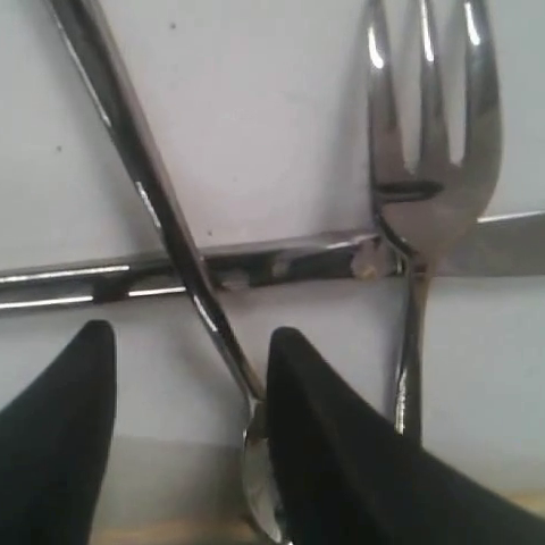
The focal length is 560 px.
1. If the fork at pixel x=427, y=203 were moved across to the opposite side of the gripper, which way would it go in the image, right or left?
left
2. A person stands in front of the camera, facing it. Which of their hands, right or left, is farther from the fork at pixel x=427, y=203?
right
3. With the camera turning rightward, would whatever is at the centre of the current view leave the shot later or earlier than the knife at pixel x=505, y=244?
earlier
